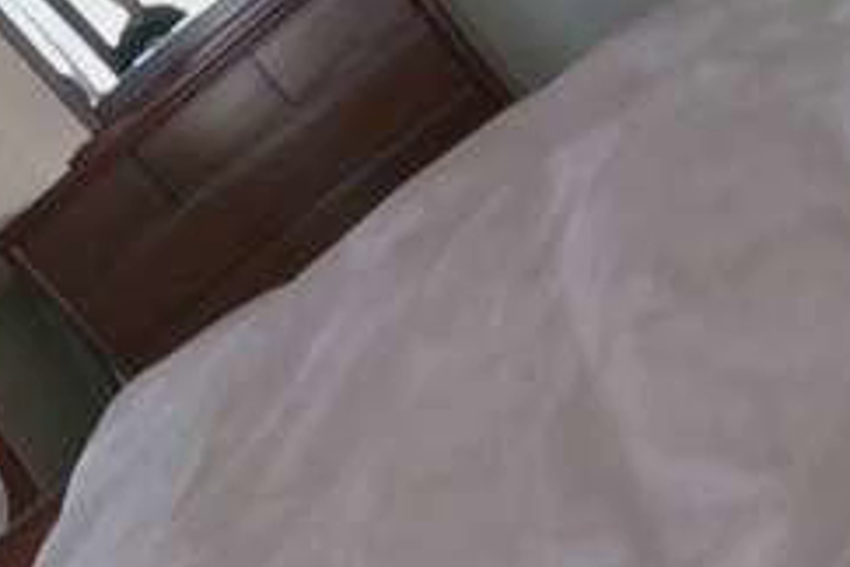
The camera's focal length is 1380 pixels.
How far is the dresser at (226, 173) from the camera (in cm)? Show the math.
Physical size ≈ 111.1 cm
Edge pixels: (61, 306), (440, 1)
Size in the image = √((440 − 61)² + (306 − 1)²) = 486 px
Distance = focal length × physical size ÷ size in the image = 1380 × 111.1 ÷ 486 = 315.5 cm
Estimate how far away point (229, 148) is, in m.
3.058
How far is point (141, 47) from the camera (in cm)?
337.4
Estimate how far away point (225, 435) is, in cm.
119.6
